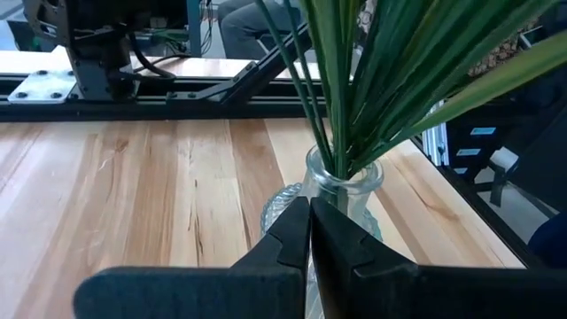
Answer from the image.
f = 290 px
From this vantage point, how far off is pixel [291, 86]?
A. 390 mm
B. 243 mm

A

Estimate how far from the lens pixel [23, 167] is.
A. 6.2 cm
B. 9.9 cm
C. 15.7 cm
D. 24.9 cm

D

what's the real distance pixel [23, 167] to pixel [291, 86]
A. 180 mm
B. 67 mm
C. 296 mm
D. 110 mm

C

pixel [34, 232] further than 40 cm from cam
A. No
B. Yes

A

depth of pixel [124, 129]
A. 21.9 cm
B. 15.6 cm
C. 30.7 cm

C

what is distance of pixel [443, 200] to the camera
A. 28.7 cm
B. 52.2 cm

A

